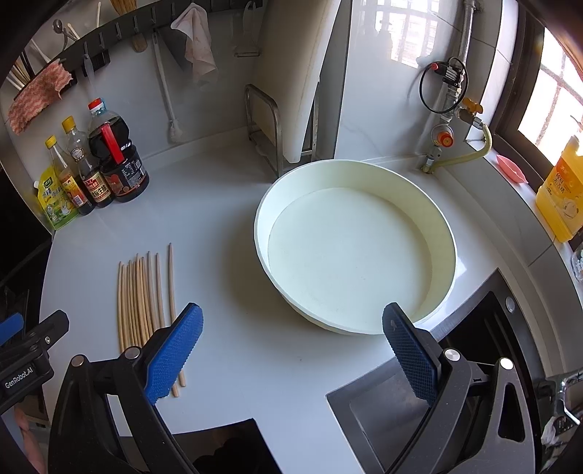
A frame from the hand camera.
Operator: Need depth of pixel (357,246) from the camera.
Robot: 32.9 cm
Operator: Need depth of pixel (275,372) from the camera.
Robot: 25.2 cm
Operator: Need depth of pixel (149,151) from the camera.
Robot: 45.4 cm
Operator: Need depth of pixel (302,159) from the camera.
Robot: 42.4 cm
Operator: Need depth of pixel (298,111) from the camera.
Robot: 29.4 cm
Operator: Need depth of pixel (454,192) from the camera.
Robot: 44.4 cm
